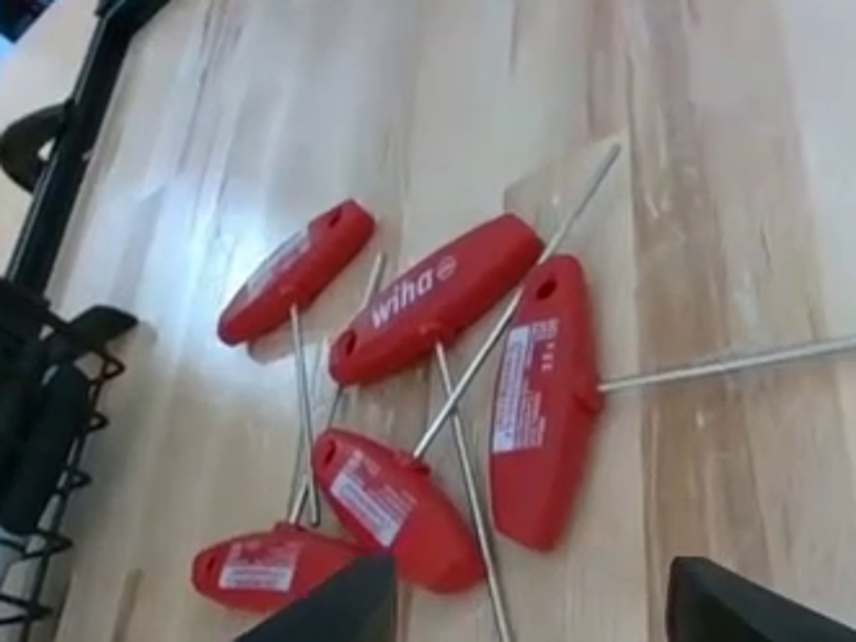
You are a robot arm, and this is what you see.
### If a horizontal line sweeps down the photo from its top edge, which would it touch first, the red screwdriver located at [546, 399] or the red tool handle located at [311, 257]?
the red tool handle

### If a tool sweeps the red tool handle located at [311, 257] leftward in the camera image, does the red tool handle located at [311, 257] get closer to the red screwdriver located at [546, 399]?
no

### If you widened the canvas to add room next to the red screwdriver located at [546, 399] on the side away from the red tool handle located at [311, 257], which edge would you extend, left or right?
right

